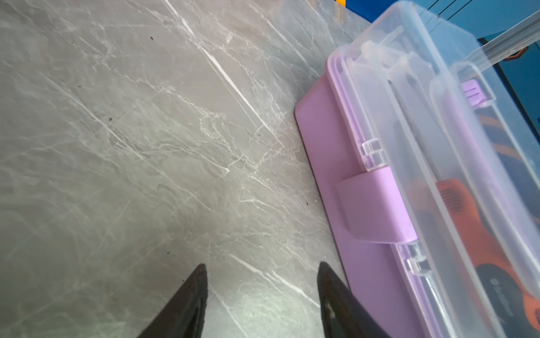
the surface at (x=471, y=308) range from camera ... 11.4 centimeters.
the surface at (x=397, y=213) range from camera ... 13.4 centimeters.
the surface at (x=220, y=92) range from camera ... 19.7 centimeters.
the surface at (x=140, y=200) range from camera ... 13.7 centimeters.
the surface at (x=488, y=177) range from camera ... 11.0 centimeters.
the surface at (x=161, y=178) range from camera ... 14.8 centimeters.
